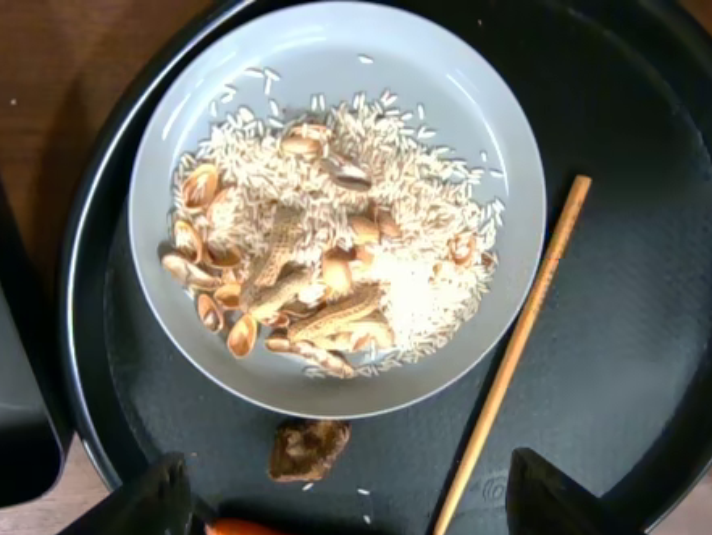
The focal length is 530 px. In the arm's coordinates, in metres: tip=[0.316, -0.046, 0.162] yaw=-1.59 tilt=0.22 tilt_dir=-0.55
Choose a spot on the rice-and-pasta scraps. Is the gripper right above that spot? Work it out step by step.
Rice-and-pasta scraps: at (320, 259)
Going straight down, the gripper lands at: (314, 284)
Gap right in the picture ≈ 0.003 m
Gap up in the picture ≈ 0.011 m
Picture right, in the arm's axes = (cos(yaw), sin(yaw)) = (cos(-1.59), sin(-1.59)) = (-0.019, -1.000)
Picture up, in the arm's axes = (-sin(yaw), cos(yaw)) = (1.000, -0.019)
Move = gap right × picture right + gap up × picture up = 0.003 × (-0.019, -1.000) + 0.011 × (1.000, -0.019) = (0.011, -0.003) m
Target = tip + move = (0.316, -0.046) + (0.011, -0.003) = (0.327, -0.049) m
Length of the move = √(0.011² + (-0.003)²) = 0.011 m
Lined up (within 0.02 m)? 0.011 < 0.02, so yes
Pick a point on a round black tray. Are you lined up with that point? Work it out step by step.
Round black tray: at (643, 243)
Going straight down, the gripper lands at: (314, 284)
Gap right in the picture ≈ 0.175 m
Gap up in the picture ≈ 0.011 m
Picture right, in the arm's axes = (cos(yaw), sin(yaw)) = (cos(-1.59), sin(-1.59)) = (-0.019, -1.000)
Picture up, in the arm's axes = (-sin(yaw), cos(yaw)) = (1.000, -0.019)
Move = gap right × picture right + gap up × picture up = 0.175 × (-0.019, -1.000) + 0.011 × (1.000, -0.019) = (0.008, -0.175) m
Target = tip + move = (0.316, -0.046) + (0.008, -0.175) = (0.324, -0.221) m
Length of the move = √(0.008² + (-0.175)²) = 0.175 m
Lined up (within 0.02 m)? 0.175 ≥ 0.02, so no
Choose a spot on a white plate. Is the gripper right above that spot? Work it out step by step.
White plate: at (490, 130)
Going straight down, the gripper lands at: (314, 284)
Gap right in the picture ≈ 0.083 m
Gap up in the picture ≈ 0.067 m
Picture right, in the arm's axes = (cos(yaw), sin(yaw)) = (cos(-1.59), sin(-1.59)) = (-0.019, -1.000)
Picture up, in the arm's axes = (-sin(yaw), cos(yaw)) = (1.000, -0.019)
Move = gap right × picture right + gap up × picture up = 0.083 × (-0.019, -1.000) + 0.067 × (1.000, -0.019) = (0.065, -0.084) m
Target = tip + move = (0.316, -0.046) + (0.065, -0.084) = (0.381, -0.130) m
Length of the move = √(0.065² + (-0.084)²) = 0.106 m
Lined up (within 0.02 m)? 0.106 ≥ 0.02, so no
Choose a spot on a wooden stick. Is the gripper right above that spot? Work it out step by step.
Wooden stick: at (514, 356)
Going straight down, the gripper lands at: (314, 284)
Gap right in the picture ≈ 0.107 m
Gap up in the picture ≈ -0.048 m
Picture right, in the arm's axes = (cos(yaw), sin(yaw)) = (cos(-1.59), sin(-1.59)) = (-0.019, -1.000)
Picture up, in the arm's axes = (-sin(yaw), cos(yaw)) = (1.000, -0.019)
Move = gap right × picture right + gap up × picture up = 0.107 × (-0.019, -1.000) + (-0.048) × (1.000, -0.019) = (-0.050, -0.106) m
Target = tip + move = (0.316, -0.046) + (-0.050, -0.106) = (0.266, -0.152) m
Length of the move = √((-0.050)² + (-0.106)²) = 0.117 m
Lined up (within 0.02 m)? 0.117 ≥ 0.02, so no
